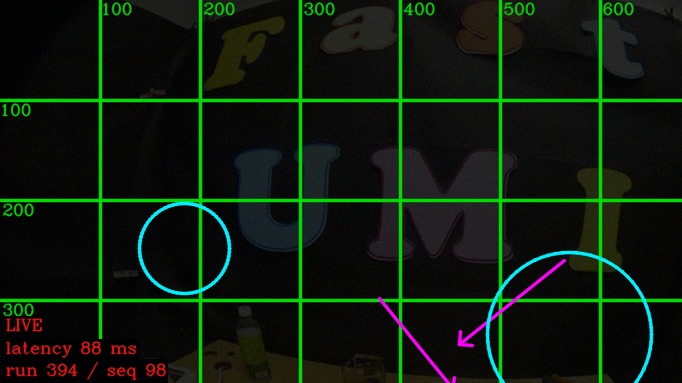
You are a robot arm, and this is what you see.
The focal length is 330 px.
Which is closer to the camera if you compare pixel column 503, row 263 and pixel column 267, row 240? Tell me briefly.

That's pixel column 503, row 263.

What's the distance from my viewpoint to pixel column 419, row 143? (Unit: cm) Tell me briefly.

83.7cm, roughly.

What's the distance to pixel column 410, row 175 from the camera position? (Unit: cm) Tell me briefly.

I'd estimate 82.4cm.

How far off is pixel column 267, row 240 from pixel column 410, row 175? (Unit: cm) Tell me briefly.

Around 46.2cm, point to point.

